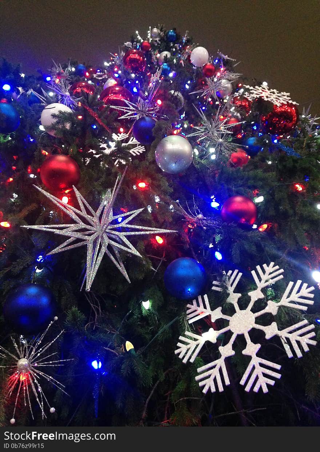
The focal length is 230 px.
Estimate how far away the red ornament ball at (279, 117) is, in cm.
119.8
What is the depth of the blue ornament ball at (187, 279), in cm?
77.4
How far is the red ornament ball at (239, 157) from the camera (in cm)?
137.2
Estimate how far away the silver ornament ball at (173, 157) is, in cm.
94.8
